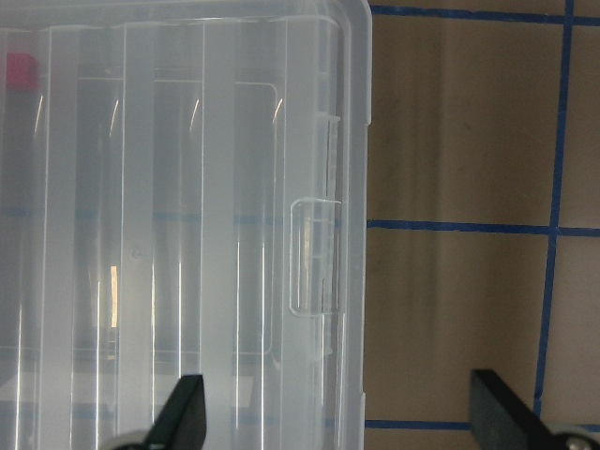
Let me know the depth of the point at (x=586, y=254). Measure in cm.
50.2 cm
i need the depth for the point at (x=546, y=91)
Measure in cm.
48.7 cm
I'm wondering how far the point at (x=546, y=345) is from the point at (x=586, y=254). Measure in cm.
11.5 cm
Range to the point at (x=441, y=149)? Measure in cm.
48.9 cm
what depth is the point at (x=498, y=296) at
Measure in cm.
50.4 cm
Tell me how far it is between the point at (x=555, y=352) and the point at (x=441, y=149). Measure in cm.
27.5 cm
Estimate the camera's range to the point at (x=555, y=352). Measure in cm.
51.0 cm
